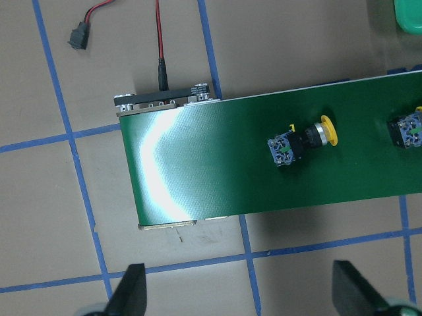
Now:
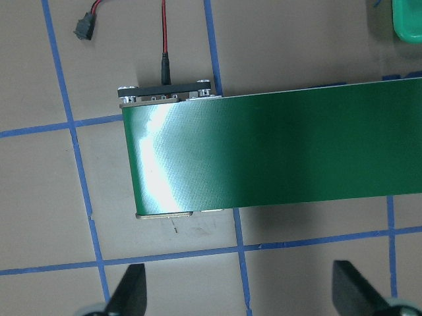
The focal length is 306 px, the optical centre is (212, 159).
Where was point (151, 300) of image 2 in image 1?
[159, 312]
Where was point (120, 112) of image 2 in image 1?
[118, 121]
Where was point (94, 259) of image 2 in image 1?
[99, 272]
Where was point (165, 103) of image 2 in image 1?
[163, 109]
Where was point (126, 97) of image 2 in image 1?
[123, 105]
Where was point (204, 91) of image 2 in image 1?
[203, 95]
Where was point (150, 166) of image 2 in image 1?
[150, 174]
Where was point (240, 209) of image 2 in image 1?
[246, 215]
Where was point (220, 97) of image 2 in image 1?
[219, 100]
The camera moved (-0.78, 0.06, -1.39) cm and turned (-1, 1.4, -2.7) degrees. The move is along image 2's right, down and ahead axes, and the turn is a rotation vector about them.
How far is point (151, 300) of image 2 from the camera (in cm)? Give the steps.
Match in image 1: (159, 312)
Lens distortion: small
With the camera's turn undone = (159, 312) rotated by (1, -1.4, 2.7) degrees = (145, 303)
Parallax in x = 145 - 151 = -6 px, too small to triangulate
Depth: about 53.0 cm
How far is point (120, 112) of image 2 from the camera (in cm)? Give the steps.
Match in image 1: (118, 121)
Lens distortion: small
With the camera's turn undone = (118, 121) rotated by (1, -1.4, 2.7) degrees = (112, 111)
Parallax in x = 112 - 120 = -8 px, too small to triangulate
Depth: about 47.8 cm
